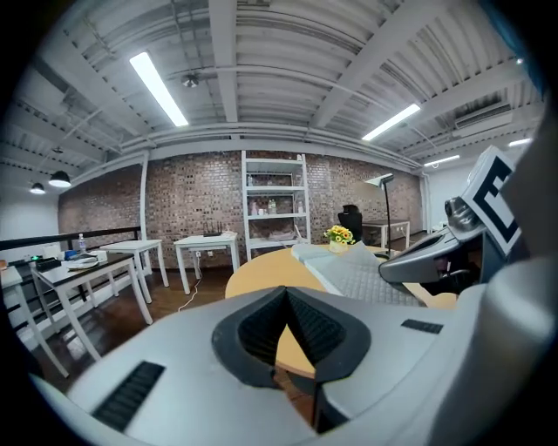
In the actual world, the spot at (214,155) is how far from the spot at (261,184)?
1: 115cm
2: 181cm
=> 1: 115cm
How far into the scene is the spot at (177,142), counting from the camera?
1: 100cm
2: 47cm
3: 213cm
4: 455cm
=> 3: 213cm
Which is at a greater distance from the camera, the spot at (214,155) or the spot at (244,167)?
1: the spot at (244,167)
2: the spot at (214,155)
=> 2: the spot at (214,155)
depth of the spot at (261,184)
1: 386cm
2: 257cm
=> 2: 257cm
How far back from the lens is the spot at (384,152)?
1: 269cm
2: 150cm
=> 1: 269cm
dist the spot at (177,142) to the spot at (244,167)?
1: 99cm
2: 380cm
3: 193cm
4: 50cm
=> 3: 193cm
